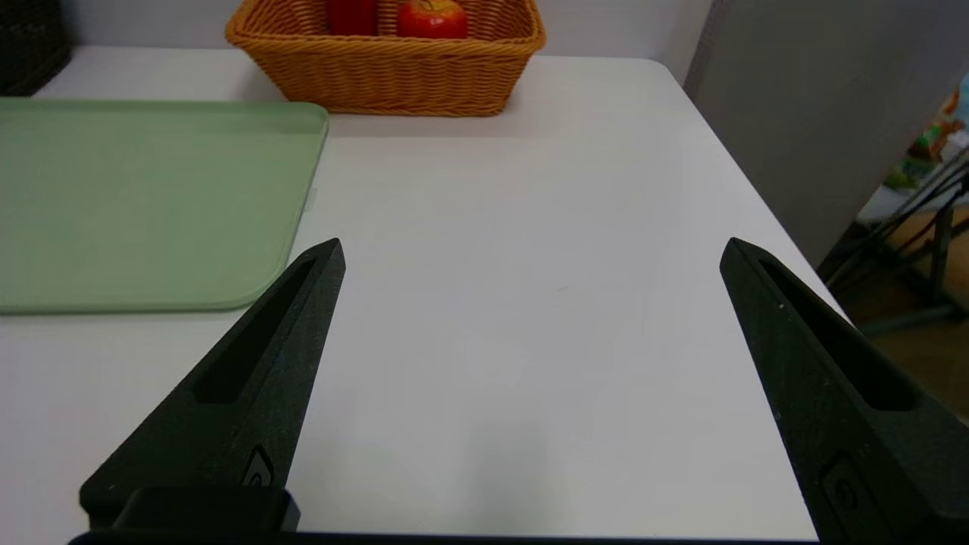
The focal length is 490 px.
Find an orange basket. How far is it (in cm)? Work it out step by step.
Pixel: (385, 71)
Endpoints: (251, 58), (529, 58)
Apparent span = 529 - 251 = 278 px
Actual span ~ 25.2 cm
Distance = focal length * actual span / apparent span = 490 * 25.2 / 278 = 44.4 cm
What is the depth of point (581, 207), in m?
0.41
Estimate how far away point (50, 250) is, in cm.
34.6
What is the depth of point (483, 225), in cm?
39.2
